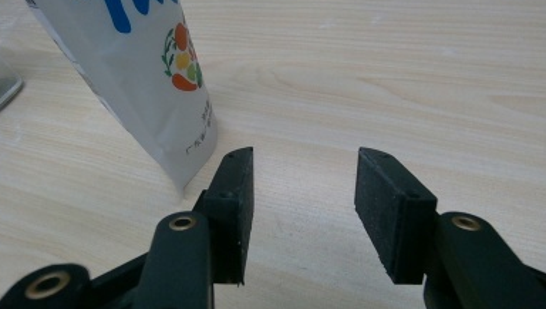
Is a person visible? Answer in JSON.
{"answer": false}
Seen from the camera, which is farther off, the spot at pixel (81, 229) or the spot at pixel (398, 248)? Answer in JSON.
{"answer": "spot at pixel (81, 229)"}
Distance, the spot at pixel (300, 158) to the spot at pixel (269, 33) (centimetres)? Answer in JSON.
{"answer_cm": 14.9}
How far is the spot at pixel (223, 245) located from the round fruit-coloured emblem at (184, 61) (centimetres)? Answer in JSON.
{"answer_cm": 11.2}
